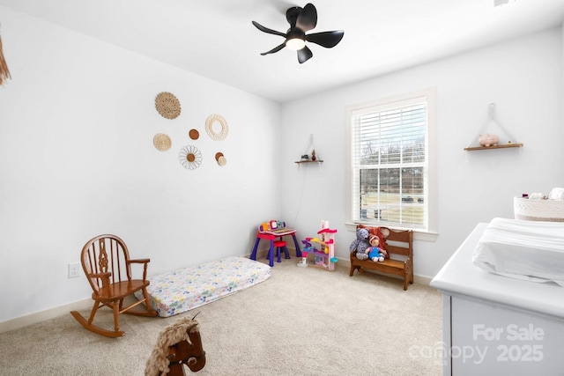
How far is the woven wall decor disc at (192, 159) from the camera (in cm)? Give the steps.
Edges: (190, 145), (190, 170)
Physical size ≈ 32.1 cm
Size in pixels = 170 - 145 = 25 px
Focal length ≈ 250 px
Depth = focal length · physical size / size in pixels = 250 · 32.1 / 25 = 321.0 cm
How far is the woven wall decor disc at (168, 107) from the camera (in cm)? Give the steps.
Edges: (168, 91), (168, 119)
Physical size ≈ 33.3 cm
Size in pixels = 119 - 91 = 28 px
Depth = focal length · physical size / size in pixels = 250 · 33.3 / 28 = 297.3 cm
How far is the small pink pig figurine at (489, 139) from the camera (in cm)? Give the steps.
Edges: (477, 140), (499, 140)
Physical size ≈ 21.2 cm
Size in pixels = 499 - 477 = 22 px
Depth = focal length · physical size / size in pixels = 250 · 21.2 / 22 = 240.9 cm
